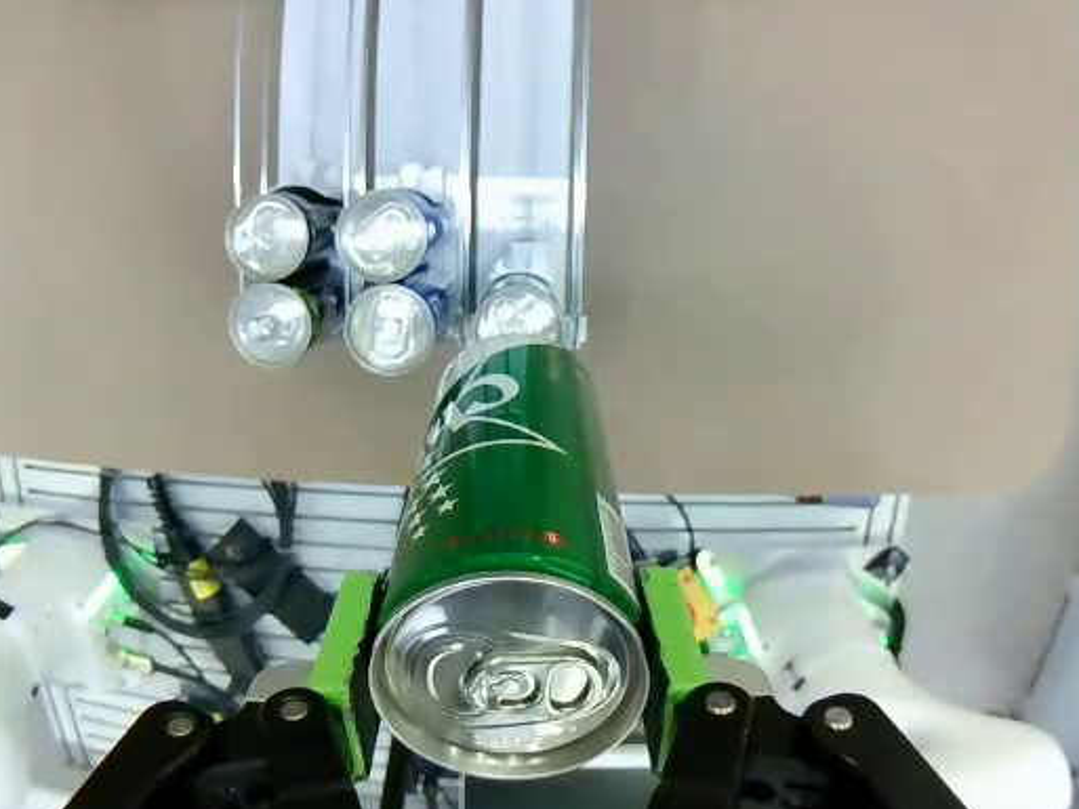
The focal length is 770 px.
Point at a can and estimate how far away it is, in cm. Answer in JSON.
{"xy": [388, 230], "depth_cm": 41.3}
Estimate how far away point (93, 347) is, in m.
0.57
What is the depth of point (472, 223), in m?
0.55
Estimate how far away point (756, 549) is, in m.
0.77
